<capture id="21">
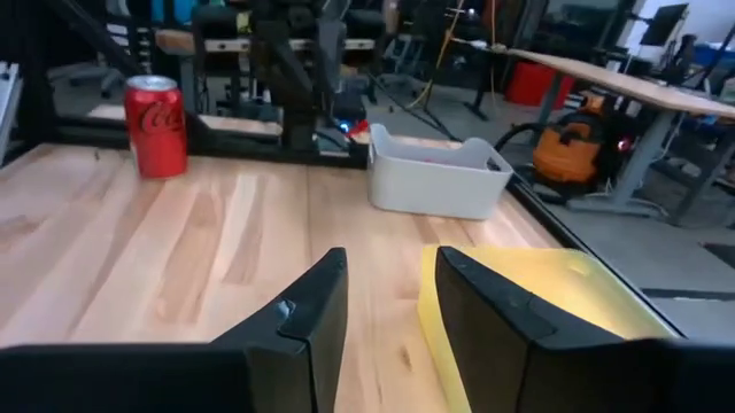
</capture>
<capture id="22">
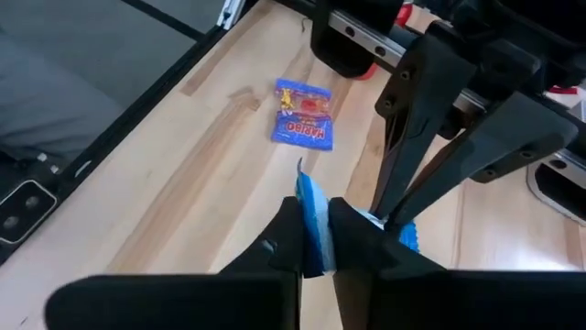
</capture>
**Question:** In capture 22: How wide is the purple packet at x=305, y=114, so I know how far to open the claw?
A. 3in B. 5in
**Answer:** A. 3in

